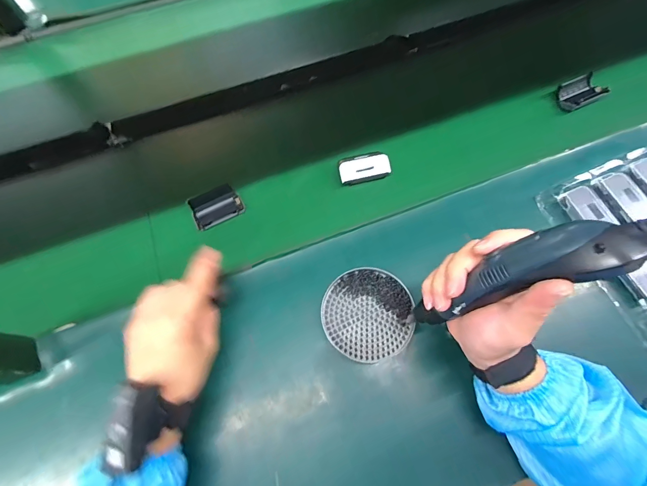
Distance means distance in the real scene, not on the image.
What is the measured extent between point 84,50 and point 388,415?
94.1 centimetres

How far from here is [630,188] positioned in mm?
450

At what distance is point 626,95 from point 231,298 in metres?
1.094

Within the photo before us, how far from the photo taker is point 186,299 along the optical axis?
0.322 meters

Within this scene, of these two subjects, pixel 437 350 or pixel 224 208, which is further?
pixel 224 208

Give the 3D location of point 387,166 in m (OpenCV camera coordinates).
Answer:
(0.095, -0.114, 0.493)

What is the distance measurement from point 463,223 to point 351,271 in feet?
0.577

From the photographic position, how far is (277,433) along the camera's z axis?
0.380 metres

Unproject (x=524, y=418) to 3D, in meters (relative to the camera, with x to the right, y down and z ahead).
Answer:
(0.187, 0.163, 0.307)

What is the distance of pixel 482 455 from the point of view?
0.373 m

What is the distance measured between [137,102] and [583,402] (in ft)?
3.427

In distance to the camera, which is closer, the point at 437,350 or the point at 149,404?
the point at 149,404

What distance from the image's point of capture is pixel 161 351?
0.299 meters

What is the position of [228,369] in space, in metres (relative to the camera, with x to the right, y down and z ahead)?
(-0.112, 0.150, 0.390)

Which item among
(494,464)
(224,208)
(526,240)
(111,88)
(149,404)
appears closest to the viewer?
(526,240)

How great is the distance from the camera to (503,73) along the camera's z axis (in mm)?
1047

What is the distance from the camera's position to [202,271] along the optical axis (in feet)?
1.120

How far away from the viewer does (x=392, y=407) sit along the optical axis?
403mm

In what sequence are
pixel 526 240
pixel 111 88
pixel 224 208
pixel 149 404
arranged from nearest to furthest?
pixel 526 240
pixel 149 404
pixel 224 208
pixel 111 88

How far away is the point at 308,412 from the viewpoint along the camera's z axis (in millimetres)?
387

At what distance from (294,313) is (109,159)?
0.483m

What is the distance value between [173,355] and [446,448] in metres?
0.322

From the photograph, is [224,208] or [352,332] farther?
[224,208]
